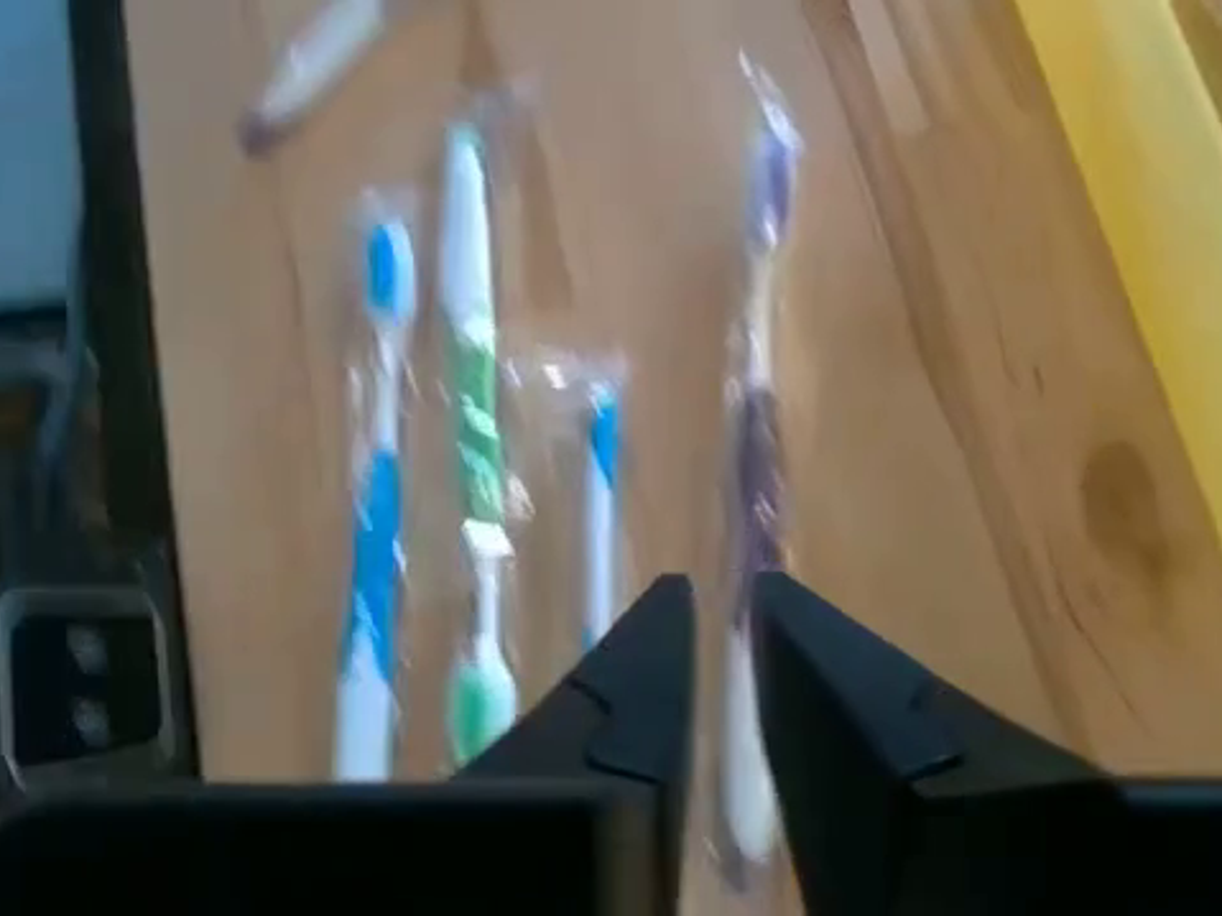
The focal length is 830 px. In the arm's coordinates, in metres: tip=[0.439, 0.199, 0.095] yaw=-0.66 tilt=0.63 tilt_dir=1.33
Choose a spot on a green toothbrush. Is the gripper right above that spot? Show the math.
Green toothbrush: pixel (480, 700)
Where the gripper would land: (809, 613)
Offset right in the image ≈ -0.079 m
Offset up in the image ≈ -0.021 m
Image right, in the arm's axes = (cos(yaw), sin(yaw)) = (cos(-0.66), sin(-0.66)) = (0.790, -0.613)
Image up, in the arm's axes = (-sin(yaw), cos(yaw)) = (0.613, 0.790)
Move = offset right × image right + offset up × image up = -0.079 × (0.790, -0.613) + (-0.021) × (0.613, 0.790) = (-0.075, 0.032) m
Goal = tip + move = (0.439, 0.199) + (-0.075, 0.032) = (0.364, 0.231) m
Distance to move = √((-0.075)² + 0.032²) = 0.082 m
Lined up (within 0.02 m)? 0.082 ≥ 0.02, so no
